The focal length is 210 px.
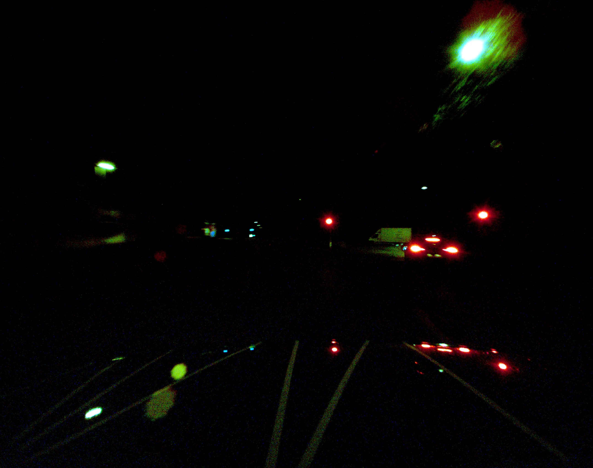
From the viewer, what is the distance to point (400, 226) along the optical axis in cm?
4542

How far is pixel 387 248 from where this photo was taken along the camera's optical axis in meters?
32.3

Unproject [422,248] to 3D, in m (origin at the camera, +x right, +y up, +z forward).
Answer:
(5.32, -0.54, 8.87)

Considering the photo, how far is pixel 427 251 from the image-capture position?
8.46 meters

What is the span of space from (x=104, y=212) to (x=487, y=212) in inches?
3047

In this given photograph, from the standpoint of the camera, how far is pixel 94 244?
1357 cm

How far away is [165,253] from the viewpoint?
51.7ft

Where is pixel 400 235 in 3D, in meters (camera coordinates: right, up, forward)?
(16.01, 0.05, 32.58)

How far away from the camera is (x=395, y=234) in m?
33.0

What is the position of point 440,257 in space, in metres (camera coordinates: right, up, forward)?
(5.65, -0.85, 8.23)

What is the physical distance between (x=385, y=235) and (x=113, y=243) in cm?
3356

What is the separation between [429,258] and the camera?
27.4ft

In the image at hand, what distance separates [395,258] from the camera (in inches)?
724

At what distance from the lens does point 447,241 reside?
4166 centimetres
